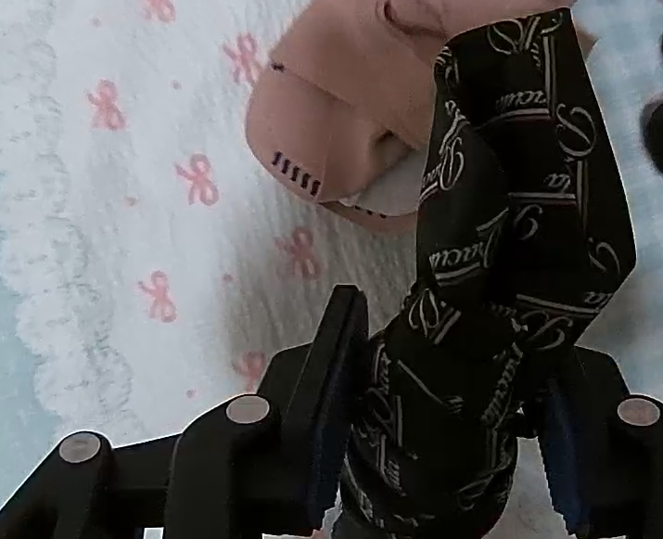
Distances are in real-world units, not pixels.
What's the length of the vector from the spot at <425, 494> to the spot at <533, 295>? Around 4.0 cm
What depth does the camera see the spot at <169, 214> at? Around 16.1 cm
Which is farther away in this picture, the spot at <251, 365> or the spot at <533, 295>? The spot at <251, 365>
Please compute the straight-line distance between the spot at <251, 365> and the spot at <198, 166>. Around 5.8 cm
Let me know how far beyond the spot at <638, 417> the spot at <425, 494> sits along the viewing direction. Around 2.1 cm
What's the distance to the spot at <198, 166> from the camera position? Around 16.0 cm
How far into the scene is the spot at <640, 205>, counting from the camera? Around 15.2 cm
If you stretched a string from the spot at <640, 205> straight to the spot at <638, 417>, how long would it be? Around 10.3 cm
